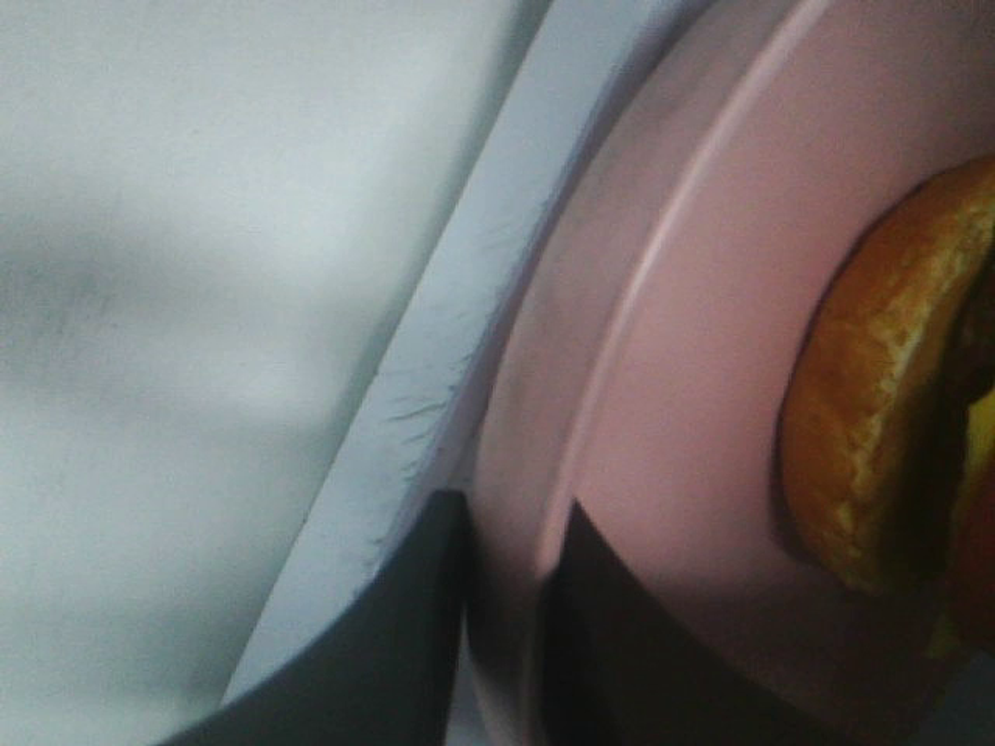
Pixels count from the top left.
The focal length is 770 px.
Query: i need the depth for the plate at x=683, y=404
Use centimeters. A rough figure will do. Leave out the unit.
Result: 15
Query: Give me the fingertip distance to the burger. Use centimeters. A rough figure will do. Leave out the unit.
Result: 8
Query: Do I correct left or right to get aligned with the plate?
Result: right
